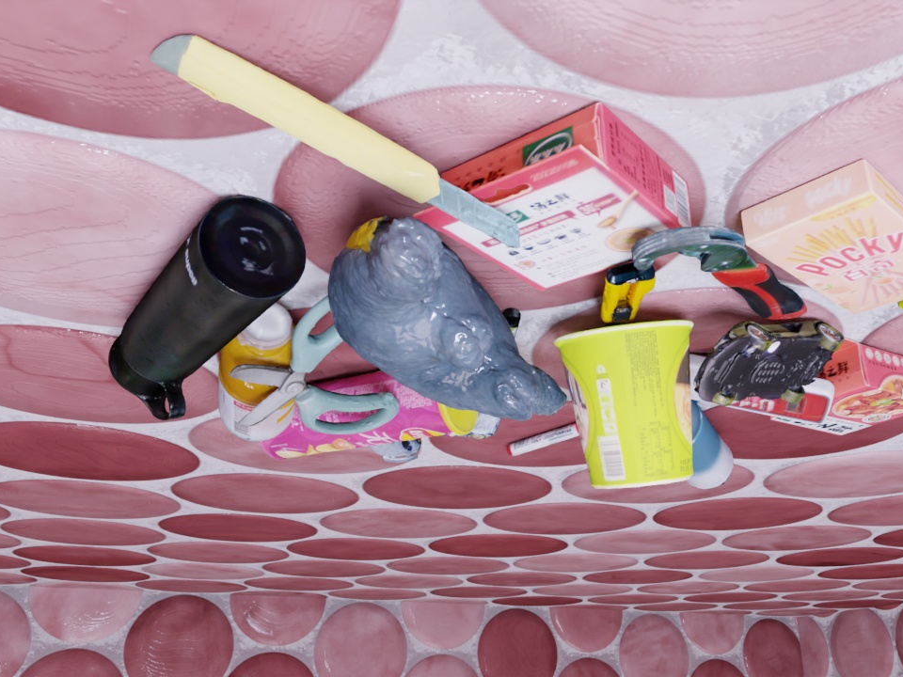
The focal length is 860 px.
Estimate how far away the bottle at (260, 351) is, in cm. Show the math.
Edges: (270, 306), (270, 439)
True size across the view ≈ 11.0 cm
Size in pixels = 439 − 306 = 133 px
Distance from the camera = focal length × true size / size in pixels = 860 × 11.0 / 133 = 71.1 cm
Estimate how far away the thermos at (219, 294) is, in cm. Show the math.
Edges: (283, 210), (127, 391)
True size across the view ≈ 16.9 cm
Size in pixels = √((283 − 127)² + (391 − 210)²) = 239 px
Distance from the camera = focal length × true size / size in pixels = 860 × 16.9 / 239 = 60.8 cm
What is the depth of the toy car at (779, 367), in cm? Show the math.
Edges: (696, 390), (843, 335)
True size across the view ≈ 12.4 cm
Size in pixels = √((843 − 696)² + (390 − 335)²) = 157 px
Distance from the camera = focal length × true size / size in pixels = 860 × 12.4 / 157 = 67.9 cm
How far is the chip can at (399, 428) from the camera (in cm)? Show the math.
Edges: (261, 445), (488, 416)
True size across the view ≈ 21.5 cm
Size in pixels = √((488 − 261)² + (445 − 416)²) = 229 px
Distance from the camera = focal length × true size / size in pixels = 860 × 21.5 / 229 = 80.7 cm
